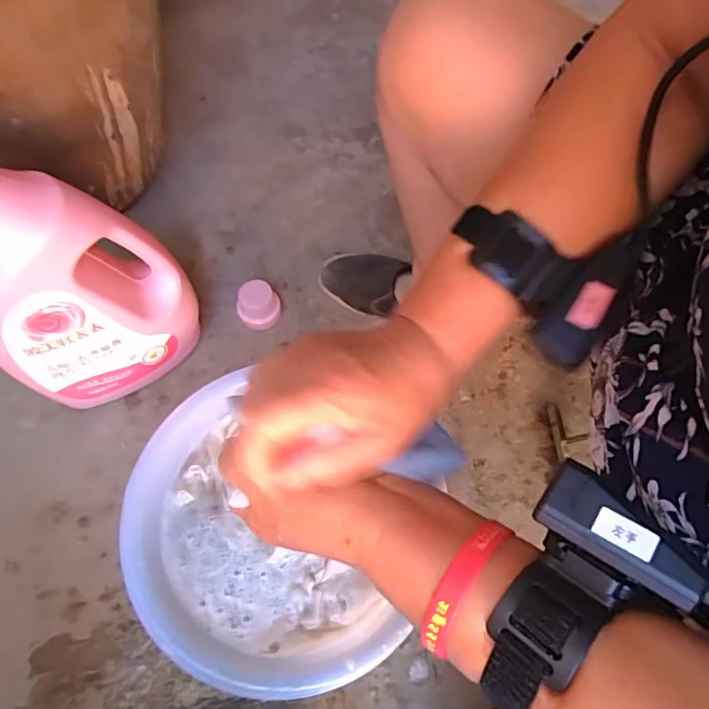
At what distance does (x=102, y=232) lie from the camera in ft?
1.753

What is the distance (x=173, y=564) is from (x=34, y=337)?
276 mm

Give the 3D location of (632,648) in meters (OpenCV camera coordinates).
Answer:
(0.106, 0.113, 0.203)

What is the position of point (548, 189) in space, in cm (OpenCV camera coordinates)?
(10.5, -9.0, 28.9)

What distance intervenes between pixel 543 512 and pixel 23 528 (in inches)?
25.11

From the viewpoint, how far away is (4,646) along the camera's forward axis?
576mm

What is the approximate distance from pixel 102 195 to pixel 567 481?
0.737 m

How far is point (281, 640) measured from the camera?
530 millimetres

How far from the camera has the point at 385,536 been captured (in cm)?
25.5

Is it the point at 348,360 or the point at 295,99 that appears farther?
the point at 295,99

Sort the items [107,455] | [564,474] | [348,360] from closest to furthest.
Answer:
[564,474], [348,360], [107,455]

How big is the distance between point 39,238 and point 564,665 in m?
0.505

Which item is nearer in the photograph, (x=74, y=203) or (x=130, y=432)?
(x=74, y=203)

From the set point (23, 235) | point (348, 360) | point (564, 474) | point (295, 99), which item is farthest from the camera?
point (295, 99)

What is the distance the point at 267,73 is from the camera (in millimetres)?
1014

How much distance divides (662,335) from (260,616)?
18.06 inches

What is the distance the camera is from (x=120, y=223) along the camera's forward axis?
1.832ft

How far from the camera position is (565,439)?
657mm

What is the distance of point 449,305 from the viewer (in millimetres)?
298

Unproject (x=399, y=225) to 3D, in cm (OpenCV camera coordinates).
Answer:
(7.1, -20.4, 84.1)

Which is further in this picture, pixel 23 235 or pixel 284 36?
pixel 284 36

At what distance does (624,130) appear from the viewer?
27.1 centimetres

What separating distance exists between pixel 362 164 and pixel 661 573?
0.809 metres
